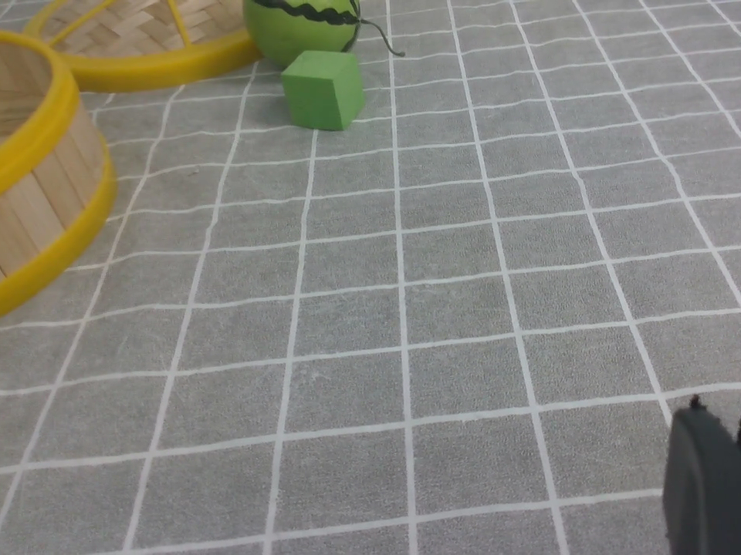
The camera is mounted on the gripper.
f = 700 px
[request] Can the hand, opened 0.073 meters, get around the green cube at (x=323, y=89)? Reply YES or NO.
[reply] YES
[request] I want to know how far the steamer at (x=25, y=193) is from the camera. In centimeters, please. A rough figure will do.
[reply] 32 centimeters
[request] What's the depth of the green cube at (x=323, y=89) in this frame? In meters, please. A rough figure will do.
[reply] 0.42 meters
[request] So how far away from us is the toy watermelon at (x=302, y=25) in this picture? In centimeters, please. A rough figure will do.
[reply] 46 centimeters
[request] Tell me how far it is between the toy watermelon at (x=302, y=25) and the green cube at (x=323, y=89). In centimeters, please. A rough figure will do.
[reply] 7 centimeters
